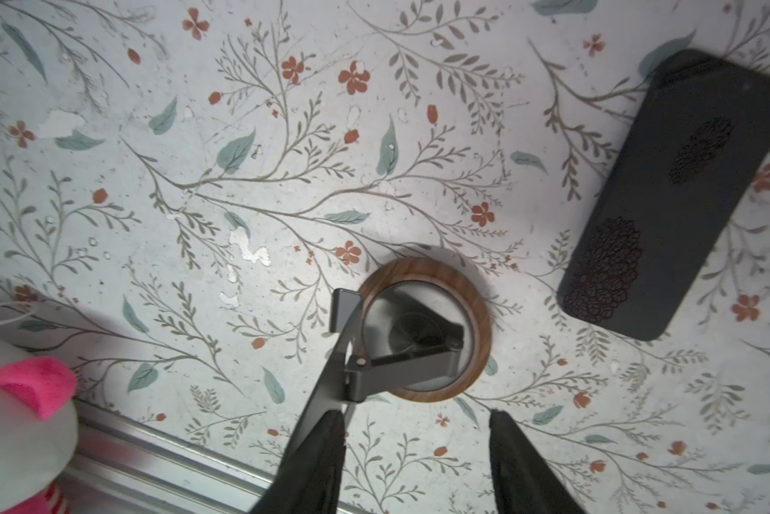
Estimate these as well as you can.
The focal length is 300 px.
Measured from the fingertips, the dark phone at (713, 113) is 0.211 m away.
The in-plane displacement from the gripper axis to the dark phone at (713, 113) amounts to 0.160 m to the right and 0.081 m up.
